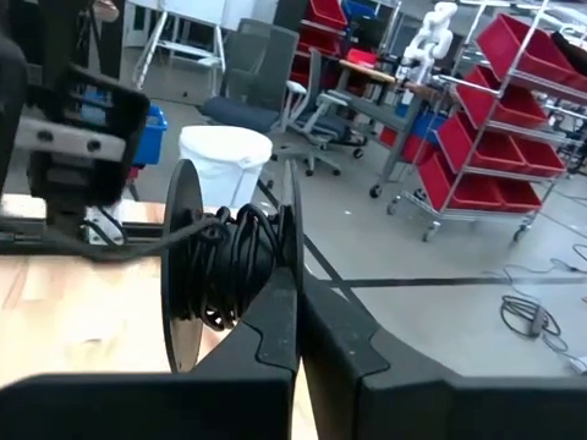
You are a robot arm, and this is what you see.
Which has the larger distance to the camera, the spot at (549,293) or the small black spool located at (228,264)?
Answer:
The spot at (549,293).
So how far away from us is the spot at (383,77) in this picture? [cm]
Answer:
357.3cm.
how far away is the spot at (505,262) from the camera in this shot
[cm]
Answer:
308.4cm.
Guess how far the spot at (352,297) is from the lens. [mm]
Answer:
2066mm.
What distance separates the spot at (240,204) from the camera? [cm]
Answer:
194.3cm.
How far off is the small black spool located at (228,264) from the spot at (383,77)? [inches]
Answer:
148.1in.
